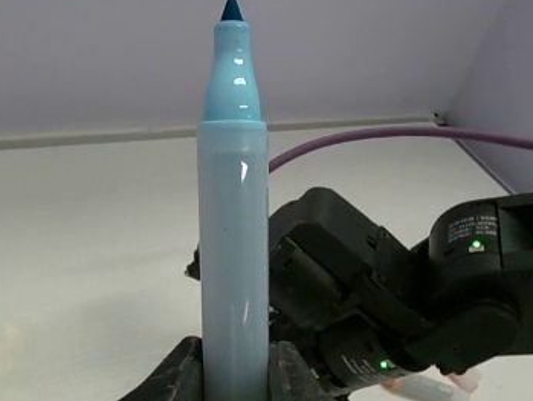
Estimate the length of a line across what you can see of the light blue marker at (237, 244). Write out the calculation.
Real size ≈ 1.4 cm
Endpoints: (199, 244), (268, 244)
Apparent size = 268 - 199 = 69 px
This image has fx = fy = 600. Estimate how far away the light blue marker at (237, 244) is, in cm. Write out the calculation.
Distance = focal length × real size / apparent size = 600 × 1.4 / 69 = 12.2 cm
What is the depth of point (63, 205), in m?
0.629
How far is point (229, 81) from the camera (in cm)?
11.4
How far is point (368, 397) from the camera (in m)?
0.564
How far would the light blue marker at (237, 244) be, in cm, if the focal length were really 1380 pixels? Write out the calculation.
Distance = focal length × real size / apparent size = 1380 × 1.4 / 69 = 28.0 cm
